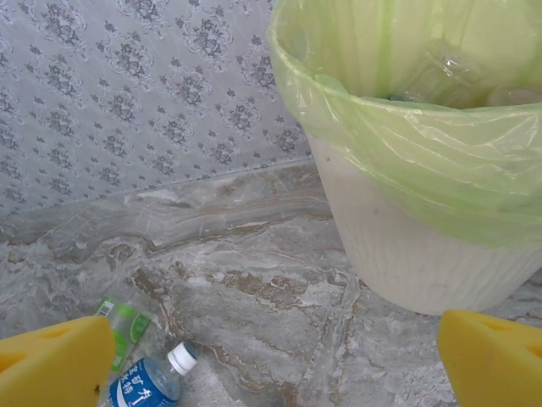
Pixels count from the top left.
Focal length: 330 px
### What depth would a depth sensor at the camera report for pixel (434, 67)?
0.36 m.

### Distance from camera to pixel (327, 19): does it exceed 0.16 m? (yes/no)
Yes.

### What depth does the camera see the bin @ (423, 246) at? Not visible? Then just say skip.
0.24 m.

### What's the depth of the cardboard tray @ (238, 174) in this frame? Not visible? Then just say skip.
skip

